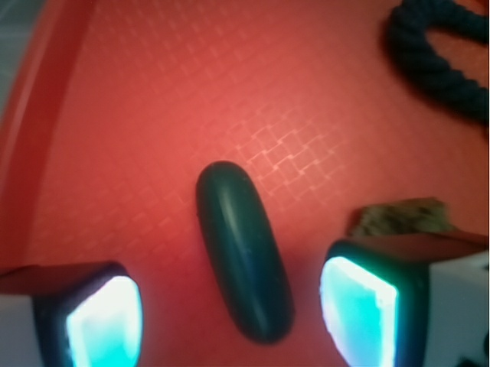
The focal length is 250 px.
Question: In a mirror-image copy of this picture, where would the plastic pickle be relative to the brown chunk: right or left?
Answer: right

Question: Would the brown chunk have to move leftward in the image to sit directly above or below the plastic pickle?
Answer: yes

